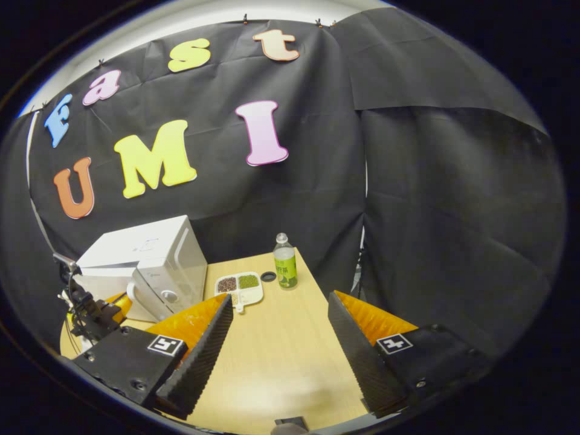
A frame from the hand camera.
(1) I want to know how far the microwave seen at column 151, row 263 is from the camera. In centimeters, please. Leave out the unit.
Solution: 36.1
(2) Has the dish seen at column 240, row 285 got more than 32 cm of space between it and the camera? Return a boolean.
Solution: True
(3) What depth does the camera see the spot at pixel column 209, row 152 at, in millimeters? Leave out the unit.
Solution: 674
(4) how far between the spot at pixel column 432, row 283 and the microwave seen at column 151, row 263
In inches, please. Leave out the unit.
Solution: 38.6
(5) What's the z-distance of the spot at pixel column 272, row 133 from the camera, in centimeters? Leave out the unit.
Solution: 69.5
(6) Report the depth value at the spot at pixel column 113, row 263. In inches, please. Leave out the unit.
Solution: 13.9
